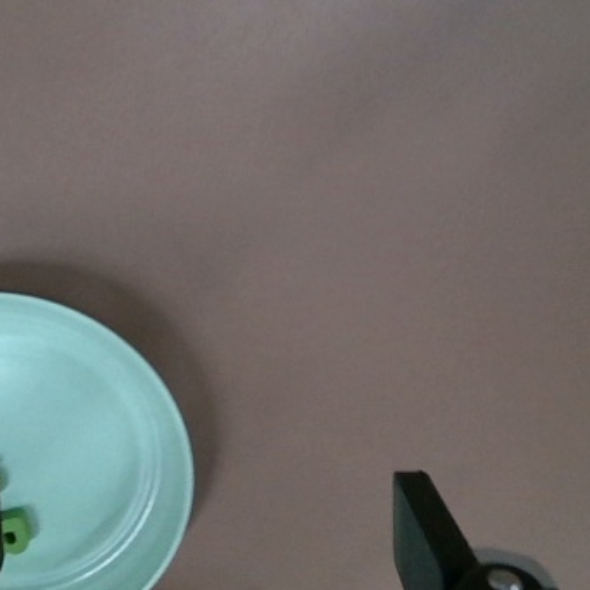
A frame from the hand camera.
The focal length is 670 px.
### How much approach distance remains between the fingertips and the plate at (6,380)? Use a full sentence.
The gripper's remaining advance to be level with the plate at (6,380) is 18.1 centimetres.

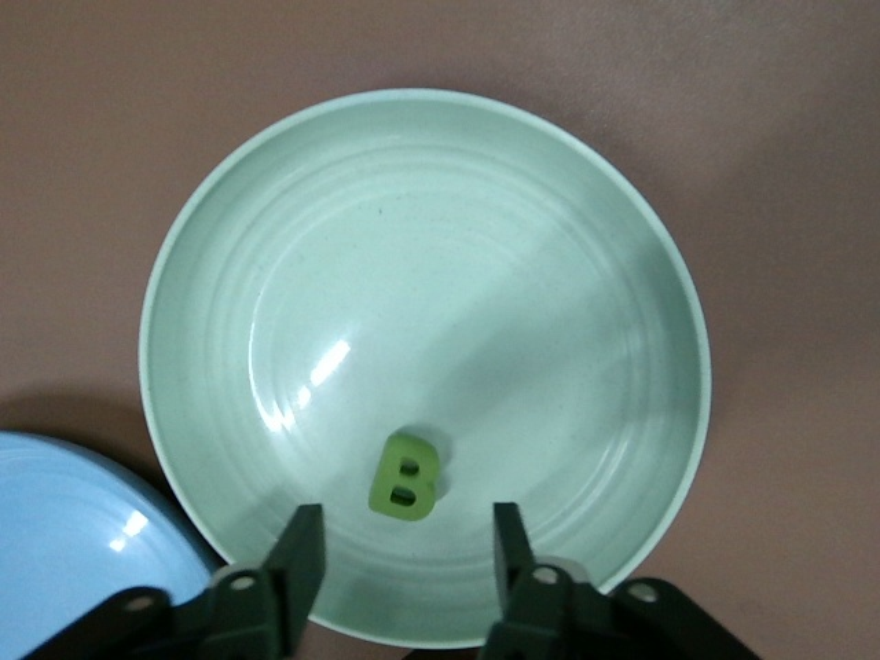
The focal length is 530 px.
### How much approach distance remains between the fingertips and the plate at (420,264)? Use a full sentence.
The gripper's remaining advance to be level with the plate at (420,264) is 4.2 centimetres.

